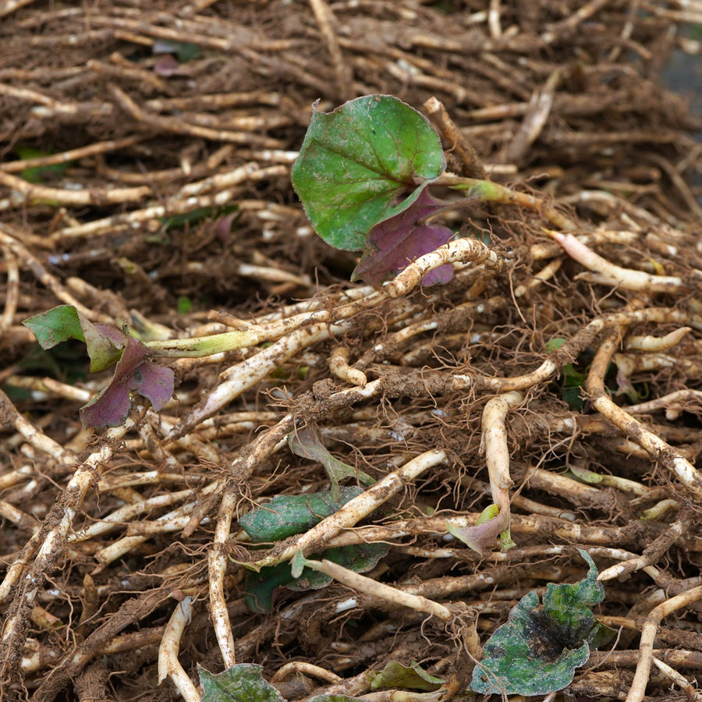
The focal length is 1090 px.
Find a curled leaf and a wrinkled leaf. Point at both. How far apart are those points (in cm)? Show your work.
Curled leaf: pixel (306, 576), depth ≈ 38.6 cm
Wrinkled leaf: pixel (364, 167), depth ≈ 41.1 cm
Gap in the image plane ≈ 15.0 cm
Depth gap = 41.1 - 38.6 = 2.5 cm
Distance = √(gap in the image plane² + depth gap²) = √(15.0² + 2.5²) = 15.2 cm
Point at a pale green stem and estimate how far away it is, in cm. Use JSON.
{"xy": [504, 196], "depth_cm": 44.1}
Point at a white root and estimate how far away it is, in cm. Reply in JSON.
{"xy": [356, 508], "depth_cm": 38.4}
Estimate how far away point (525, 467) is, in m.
0.41
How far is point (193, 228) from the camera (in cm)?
52.3
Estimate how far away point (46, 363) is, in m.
0.50
